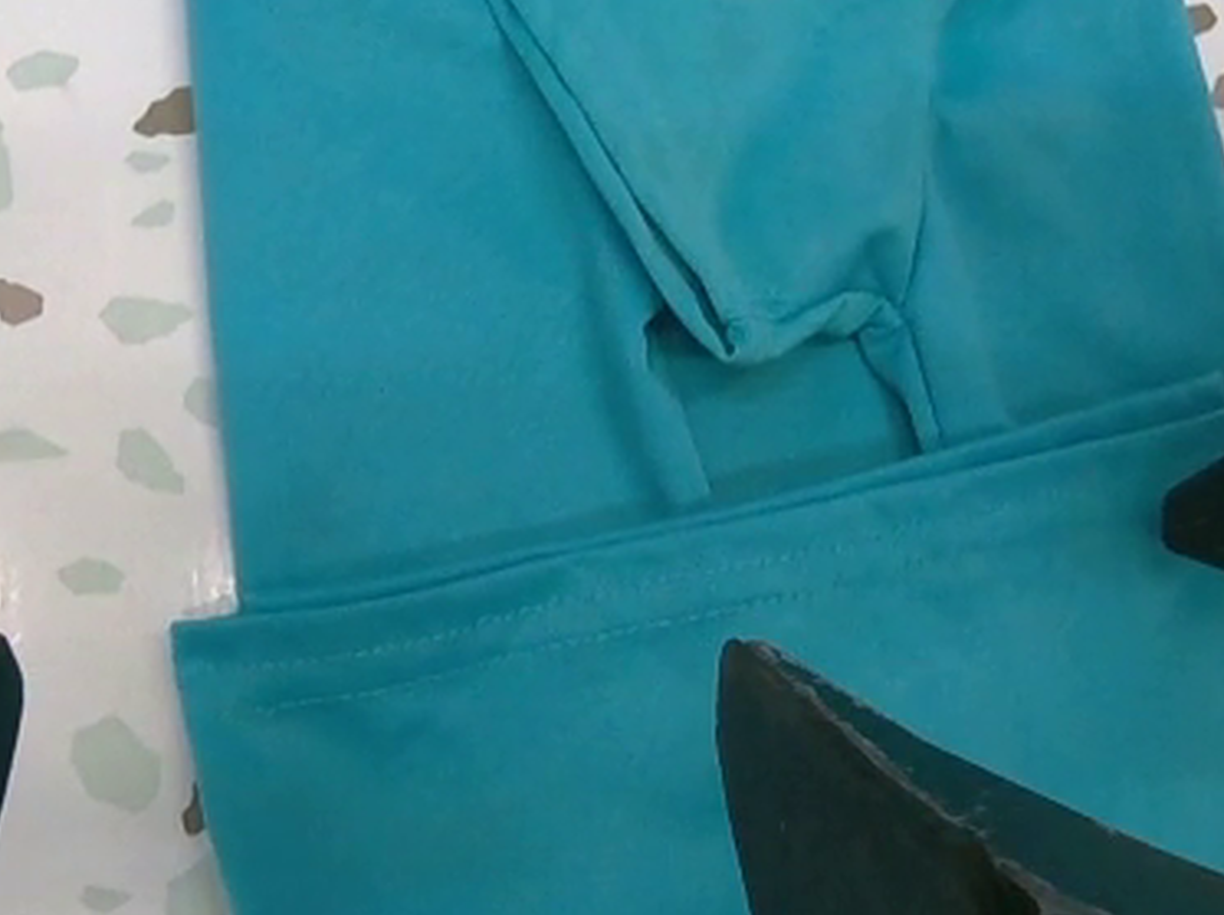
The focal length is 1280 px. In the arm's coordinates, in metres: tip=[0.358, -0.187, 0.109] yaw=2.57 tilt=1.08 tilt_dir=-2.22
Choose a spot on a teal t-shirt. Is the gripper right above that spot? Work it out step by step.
Teal t-shirt: pixel (723, 218)
Spot straight below the gripper: (318, 707)
Gap right in the picture ≈ 0.079 m
Gap up in the picture ≈ 0.097 m
Picture right, in the arm's axes = (cos(yaw), sin(yaw)) = (cos(2.57), sin(2.57)) = (-0.841, 0.541)
Picture up, in the arm's axes = (-sin(yaw), cos(yaw)) = (-0.541, -0.841)
Move = gap right * picture right + gap up * picture up = 0.079 * (-0.841, 0.541) + 0.097 * (-0.541, -0.841) = (-0.119, -0.039) m
Goal = tip + move = (0.358, -0.187) + (-0.119, -0.039) = (0.239, -0.226) m
Distance to move = sqrt((-0.119)^2 + (-0.039)^2) = 0.125 m
Lined up (within 0.02 m)? 0.125 >= 0.02, so no
